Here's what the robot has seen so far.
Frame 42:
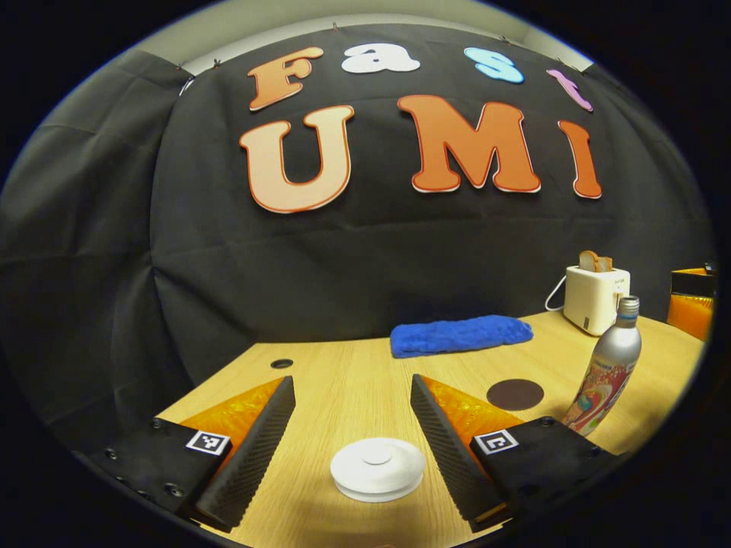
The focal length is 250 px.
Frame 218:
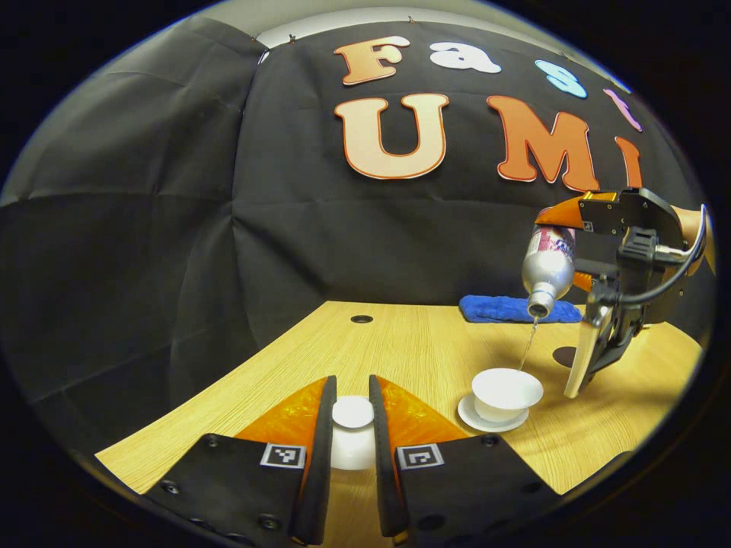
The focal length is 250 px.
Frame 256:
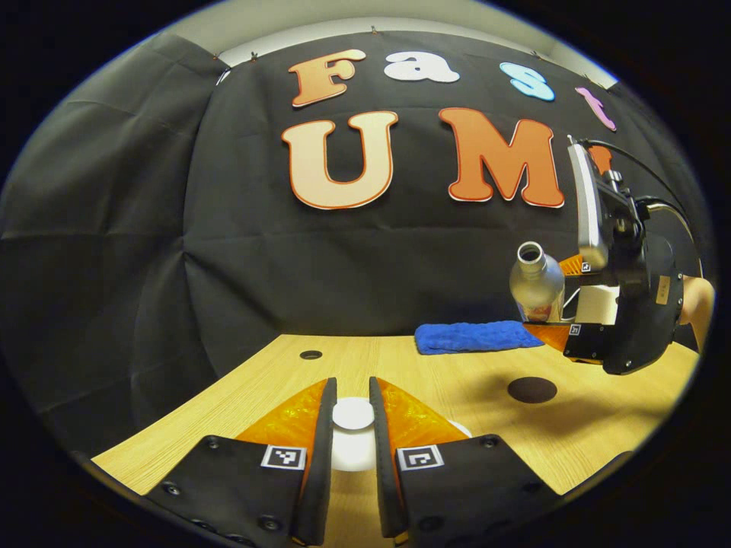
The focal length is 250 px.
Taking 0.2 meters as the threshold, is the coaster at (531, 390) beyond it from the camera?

yes

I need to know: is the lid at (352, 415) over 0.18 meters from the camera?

no

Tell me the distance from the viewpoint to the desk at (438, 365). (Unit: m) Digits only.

0.463

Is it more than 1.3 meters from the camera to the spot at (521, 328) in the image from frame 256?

no

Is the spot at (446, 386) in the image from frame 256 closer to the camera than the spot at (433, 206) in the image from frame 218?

yes

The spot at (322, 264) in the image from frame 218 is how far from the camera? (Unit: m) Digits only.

0.685

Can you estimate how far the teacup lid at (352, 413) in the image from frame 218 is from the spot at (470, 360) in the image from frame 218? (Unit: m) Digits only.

0.336

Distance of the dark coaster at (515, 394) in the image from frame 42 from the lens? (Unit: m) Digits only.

0.287

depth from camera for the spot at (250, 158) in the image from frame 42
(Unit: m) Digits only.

0.526

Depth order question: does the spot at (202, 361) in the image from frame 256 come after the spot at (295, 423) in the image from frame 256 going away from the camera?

yes

